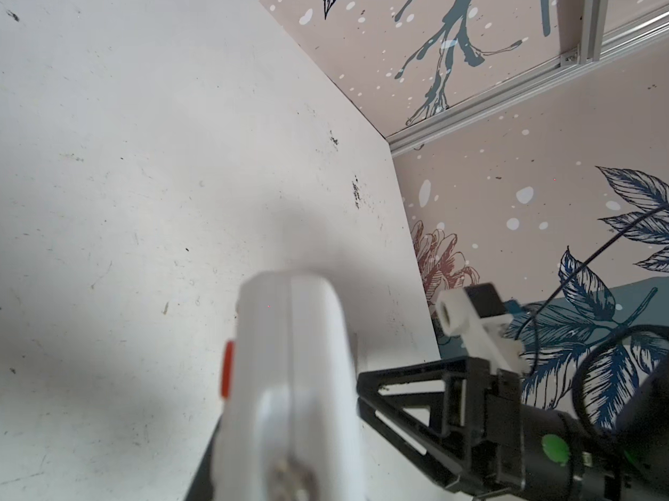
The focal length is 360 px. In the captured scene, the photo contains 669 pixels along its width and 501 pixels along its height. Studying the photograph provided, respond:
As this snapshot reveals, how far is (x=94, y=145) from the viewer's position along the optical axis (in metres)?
0.21

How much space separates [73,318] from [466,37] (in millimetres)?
784

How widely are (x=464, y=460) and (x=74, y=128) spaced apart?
12.20 inches

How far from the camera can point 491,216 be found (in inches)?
33.56

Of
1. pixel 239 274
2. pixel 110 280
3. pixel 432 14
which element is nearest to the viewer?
pixel 110 280

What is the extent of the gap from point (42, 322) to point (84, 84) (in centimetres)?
14.8

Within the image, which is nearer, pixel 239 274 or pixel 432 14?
pixel 239 274

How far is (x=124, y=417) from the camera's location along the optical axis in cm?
19.1

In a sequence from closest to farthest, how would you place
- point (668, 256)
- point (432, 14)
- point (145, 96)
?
point (145, 96)
point (432, 14)
point (668, 256)

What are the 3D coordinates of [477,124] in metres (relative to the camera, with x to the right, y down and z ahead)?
(0.325, -0.279, 0.895)

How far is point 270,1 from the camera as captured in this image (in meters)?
0.53

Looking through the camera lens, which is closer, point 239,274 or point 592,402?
point 239,274

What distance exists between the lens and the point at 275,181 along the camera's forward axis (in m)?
0.40

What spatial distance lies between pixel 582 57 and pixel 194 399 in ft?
2.96

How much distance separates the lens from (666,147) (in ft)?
2.40

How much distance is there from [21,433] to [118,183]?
13.9 cm

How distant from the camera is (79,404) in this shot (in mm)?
171

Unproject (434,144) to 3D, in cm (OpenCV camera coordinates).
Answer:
(23.9, -25.1, 94.0)

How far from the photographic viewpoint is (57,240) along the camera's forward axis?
0.577ft

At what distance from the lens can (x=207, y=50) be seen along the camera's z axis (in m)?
0.34

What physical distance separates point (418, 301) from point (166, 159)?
24.07 inches

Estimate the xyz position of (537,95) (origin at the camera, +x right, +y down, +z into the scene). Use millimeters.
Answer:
(427, -318, 844)
